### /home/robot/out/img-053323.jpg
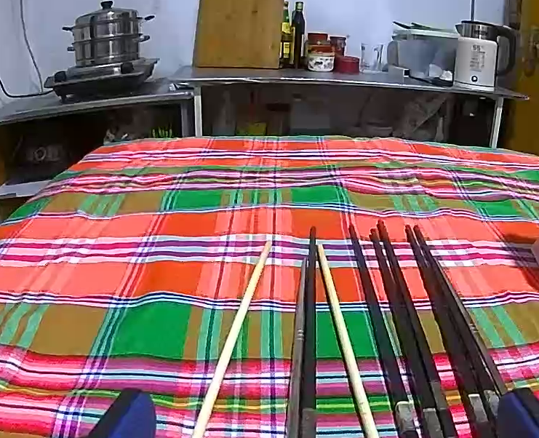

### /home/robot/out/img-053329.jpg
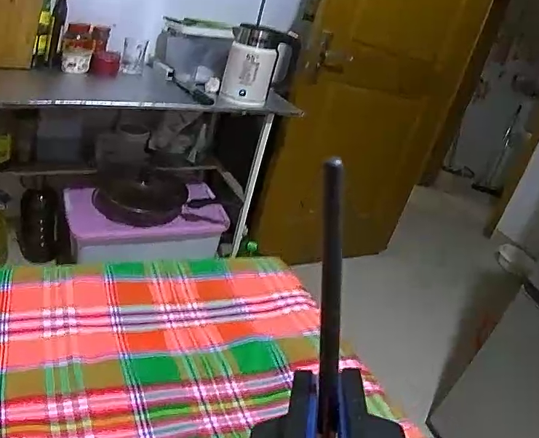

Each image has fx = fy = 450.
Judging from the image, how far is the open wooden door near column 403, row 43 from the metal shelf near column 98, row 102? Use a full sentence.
Measured in 3D, the distance from the open wooden door near column 403, row 43 to the metal shelf near column 98, row 102 is 1102 millimetres.
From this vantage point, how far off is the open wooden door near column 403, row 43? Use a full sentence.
The open wooden door near column 403, row 43 is at a depth of 1546 millimetres.
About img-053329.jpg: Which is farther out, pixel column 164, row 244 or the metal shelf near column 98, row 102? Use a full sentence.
Between pixel column 164, row 244 and the metal shelf near column 98, row 102, the one lying at greater depth is pixel column 164, row 244.
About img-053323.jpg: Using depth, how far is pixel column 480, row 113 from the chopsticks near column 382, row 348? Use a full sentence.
The straight-line distance between pixel column 480, row 113 and the chopsticks near column 382, row 348 is 1609 millimetres.
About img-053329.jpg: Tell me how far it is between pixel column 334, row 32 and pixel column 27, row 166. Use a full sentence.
The direct distance between pixel column 334, row 32 and pixel column 27, row 166 works out to 1094 millimetres.
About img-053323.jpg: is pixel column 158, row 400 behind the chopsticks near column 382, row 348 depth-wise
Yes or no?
No.
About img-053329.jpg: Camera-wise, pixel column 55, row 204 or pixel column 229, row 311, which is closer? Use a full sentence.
Looking at pixel column 55, row 204 and pixel column 229, row 311, the camera sits closer to pixel column 229, row 311.
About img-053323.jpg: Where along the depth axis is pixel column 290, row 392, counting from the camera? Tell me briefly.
Pixel column 290, row 392 is at a depth of 205 millimetres.
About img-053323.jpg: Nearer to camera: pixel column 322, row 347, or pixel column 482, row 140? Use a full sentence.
Between pixel column 482, row 140 and pixel column 322, row 347, the nearer to the camera turns out to be pixel column 322, row 347.
